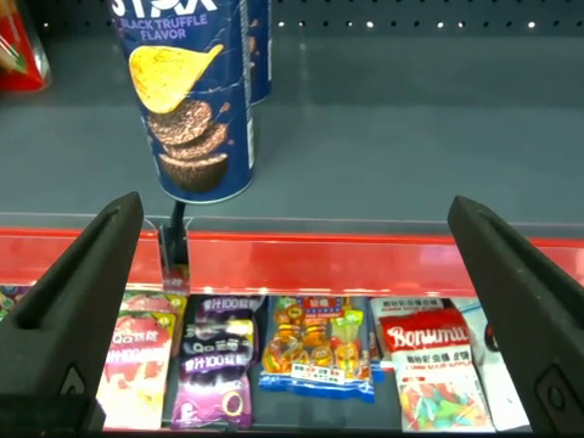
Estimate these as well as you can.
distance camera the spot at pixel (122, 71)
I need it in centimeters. 38.2cm
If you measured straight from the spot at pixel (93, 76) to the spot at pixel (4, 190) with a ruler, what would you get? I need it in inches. 6.4in
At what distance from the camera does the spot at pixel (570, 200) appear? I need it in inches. 10.7in
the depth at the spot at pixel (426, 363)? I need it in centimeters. 60.4cm
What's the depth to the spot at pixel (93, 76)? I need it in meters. 0.376m
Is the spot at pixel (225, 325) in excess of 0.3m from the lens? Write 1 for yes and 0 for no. 1
